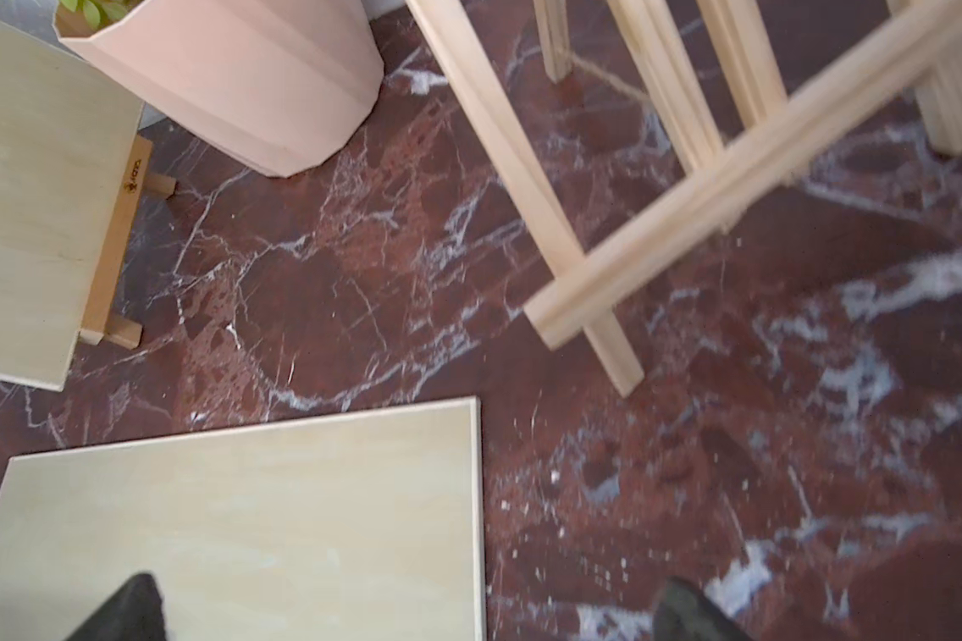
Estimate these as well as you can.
How far ahead of the fingertips, in the direction they point, is the potted flower plant at pixel (278, 31), in mm? No need to be exact. Reply in plain English. Around 341 mm forward.
Calculate the end-effector-frame translation, excluding approach, that aligns the gripper with the potted flower plant at pixel (278, 31). Measure in mm. No need to be exact. Reply in plain English. 86 mm left and 53 mm up to line up with the potted flower plant at pixel (278, 31).
